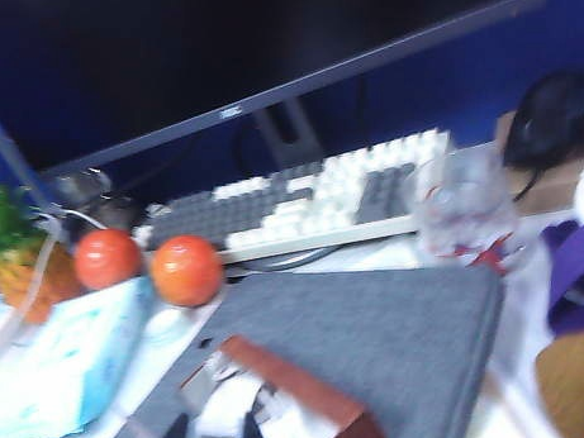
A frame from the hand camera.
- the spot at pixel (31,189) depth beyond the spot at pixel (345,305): 17.7 inches
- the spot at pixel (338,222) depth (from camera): 23.3 inches
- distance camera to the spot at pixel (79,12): 23.1 inches
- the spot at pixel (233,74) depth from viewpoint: 22.6 inches
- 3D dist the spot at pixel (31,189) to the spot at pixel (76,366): 18.1 inches
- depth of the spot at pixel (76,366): 21.8 inches
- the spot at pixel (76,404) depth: 20.4 inches
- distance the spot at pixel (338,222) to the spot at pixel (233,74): 7.3 inches
